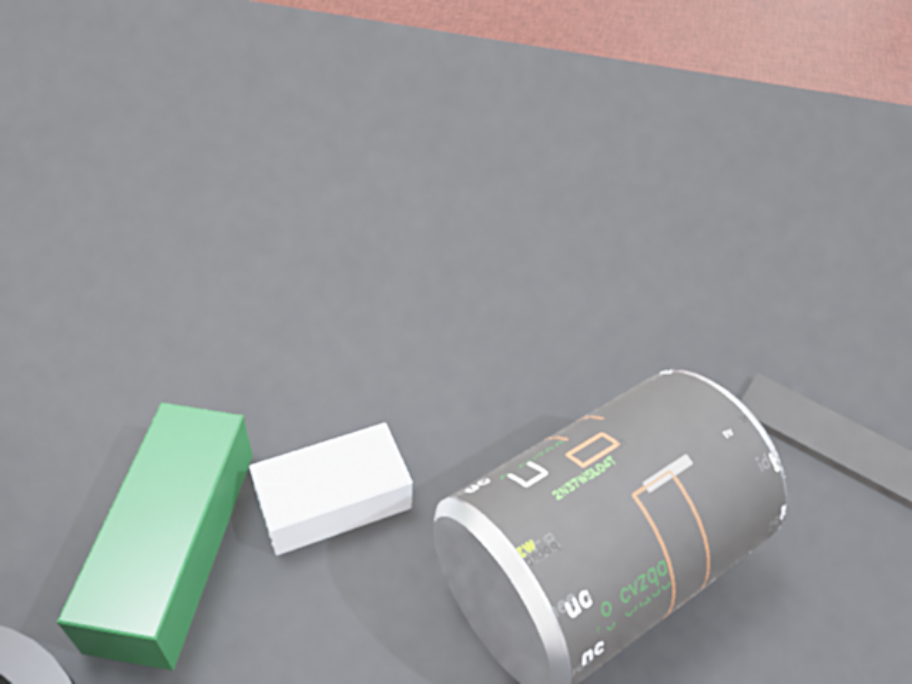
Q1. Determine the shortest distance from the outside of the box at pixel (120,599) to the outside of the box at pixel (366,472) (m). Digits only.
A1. 0.007

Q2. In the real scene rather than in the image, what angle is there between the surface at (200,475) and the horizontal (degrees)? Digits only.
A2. 0

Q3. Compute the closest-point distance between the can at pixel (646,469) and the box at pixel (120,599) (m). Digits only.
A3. 0.084

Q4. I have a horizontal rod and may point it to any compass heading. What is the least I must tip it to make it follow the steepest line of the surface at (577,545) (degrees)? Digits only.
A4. 17

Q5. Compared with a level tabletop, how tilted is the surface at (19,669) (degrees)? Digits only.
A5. 0

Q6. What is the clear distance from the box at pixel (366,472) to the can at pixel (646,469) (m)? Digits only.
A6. 0.026

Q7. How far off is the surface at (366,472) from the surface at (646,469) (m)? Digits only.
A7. 0.113

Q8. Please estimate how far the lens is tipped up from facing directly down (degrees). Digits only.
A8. 41

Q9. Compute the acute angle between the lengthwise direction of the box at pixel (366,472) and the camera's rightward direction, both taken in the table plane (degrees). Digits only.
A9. 23

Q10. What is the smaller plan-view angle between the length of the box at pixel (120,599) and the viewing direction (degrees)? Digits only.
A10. 5

